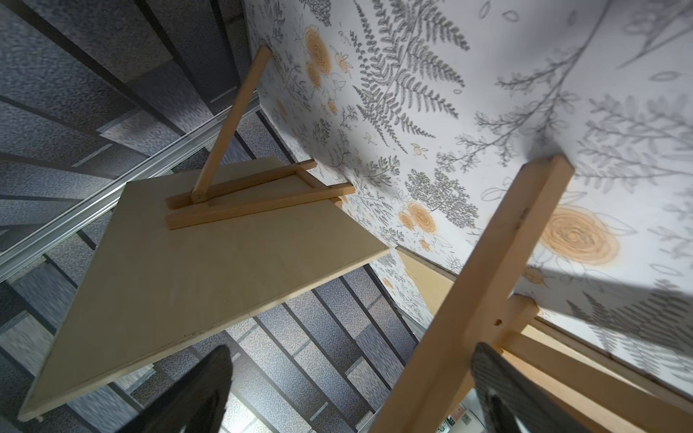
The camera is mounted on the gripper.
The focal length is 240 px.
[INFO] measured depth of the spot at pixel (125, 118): 44.0 cm.
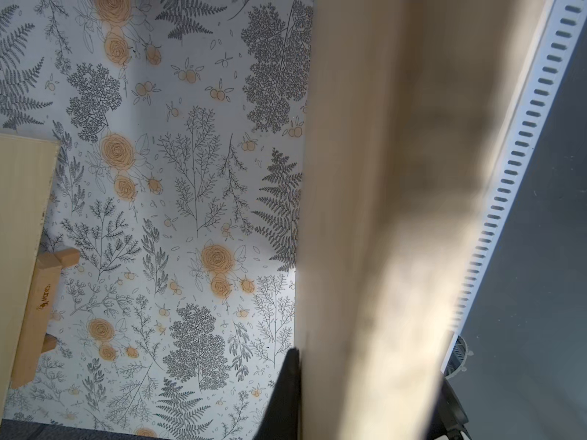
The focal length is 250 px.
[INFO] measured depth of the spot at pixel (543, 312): 34.0 cm.
